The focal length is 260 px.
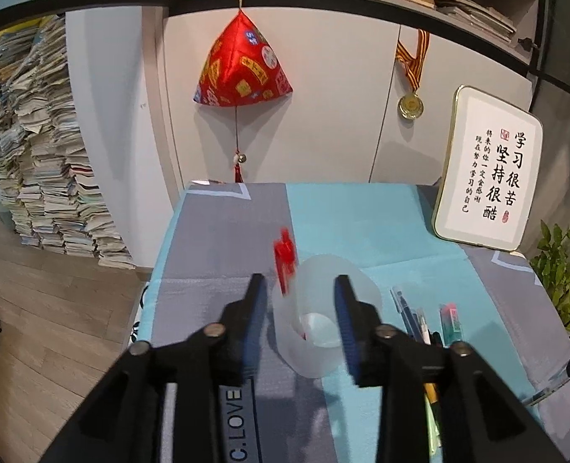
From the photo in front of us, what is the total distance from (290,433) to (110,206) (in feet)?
2.429

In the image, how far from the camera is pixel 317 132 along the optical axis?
1.912 ft

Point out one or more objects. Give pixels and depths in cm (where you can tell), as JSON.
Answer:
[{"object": "medal", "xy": [411, 106], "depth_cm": 50.9}, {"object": "eraser", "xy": [450, 319], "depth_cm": 22.9}, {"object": "frosted plastic cup", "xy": [323, 317]}, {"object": "red hanging ornament", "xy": [242, 66], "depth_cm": 34.5}, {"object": "red pen", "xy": [284, 256]}]

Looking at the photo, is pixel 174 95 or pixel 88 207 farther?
pixel 88 207

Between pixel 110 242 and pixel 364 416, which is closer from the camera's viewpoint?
pixel 364 416

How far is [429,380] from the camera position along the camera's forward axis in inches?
2.41

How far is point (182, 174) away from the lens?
651mm

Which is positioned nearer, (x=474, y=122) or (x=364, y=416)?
(x=364, y=416)

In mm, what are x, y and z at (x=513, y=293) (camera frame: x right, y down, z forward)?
(337, 100, 261)

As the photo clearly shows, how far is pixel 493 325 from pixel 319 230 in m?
0.278

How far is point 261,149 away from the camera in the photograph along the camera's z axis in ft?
1.998

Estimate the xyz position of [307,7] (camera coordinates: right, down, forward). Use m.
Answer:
(0.037, -0.467, 0.381)

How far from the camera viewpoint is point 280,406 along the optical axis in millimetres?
190

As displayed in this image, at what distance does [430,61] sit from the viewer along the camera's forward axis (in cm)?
43.5

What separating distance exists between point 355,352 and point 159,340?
0.745 ft

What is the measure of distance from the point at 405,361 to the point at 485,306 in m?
0.303

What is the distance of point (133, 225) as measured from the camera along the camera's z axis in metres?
0.690

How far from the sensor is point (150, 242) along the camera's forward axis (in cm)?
74.5
